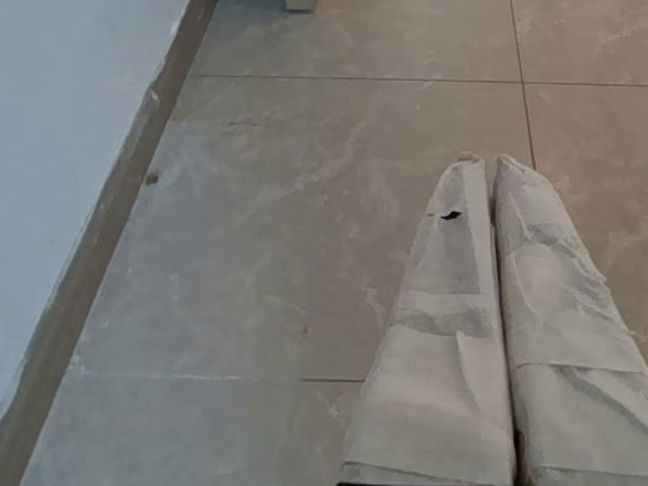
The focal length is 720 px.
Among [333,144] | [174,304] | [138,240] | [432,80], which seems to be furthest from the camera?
[432,80]

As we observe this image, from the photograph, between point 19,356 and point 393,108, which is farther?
point 393,108

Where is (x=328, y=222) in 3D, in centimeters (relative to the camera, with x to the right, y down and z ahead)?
(0.8, -2.9, 104.5)

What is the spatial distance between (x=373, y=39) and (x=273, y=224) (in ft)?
1.659

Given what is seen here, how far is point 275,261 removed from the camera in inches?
39.46

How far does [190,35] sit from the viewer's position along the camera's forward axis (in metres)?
1.340

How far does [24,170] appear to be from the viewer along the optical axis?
2.747ft

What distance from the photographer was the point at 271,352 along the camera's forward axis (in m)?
0.902

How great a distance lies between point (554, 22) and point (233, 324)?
2.952 feet

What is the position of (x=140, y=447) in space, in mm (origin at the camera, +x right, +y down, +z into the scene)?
(-199, 226, 833)

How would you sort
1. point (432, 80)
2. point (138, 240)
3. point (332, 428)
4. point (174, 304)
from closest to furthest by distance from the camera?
point (332, 428) < point (174, 304) < point (138, 240) < point (432, 80)

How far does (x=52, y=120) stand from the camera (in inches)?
35.09

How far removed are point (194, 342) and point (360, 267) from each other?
235mm

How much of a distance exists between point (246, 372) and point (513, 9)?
37.37 inches

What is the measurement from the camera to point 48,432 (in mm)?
855

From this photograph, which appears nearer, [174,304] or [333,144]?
[174,304]

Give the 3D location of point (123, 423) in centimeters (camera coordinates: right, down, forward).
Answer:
(-22.4, 20.4, 85.6)

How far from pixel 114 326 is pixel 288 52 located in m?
0.638

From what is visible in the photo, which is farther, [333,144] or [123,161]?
[333,144]

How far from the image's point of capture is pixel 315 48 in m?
1.354

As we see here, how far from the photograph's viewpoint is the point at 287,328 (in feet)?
3.039

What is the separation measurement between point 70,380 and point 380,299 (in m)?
0.382

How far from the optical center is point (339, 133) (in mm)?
1178
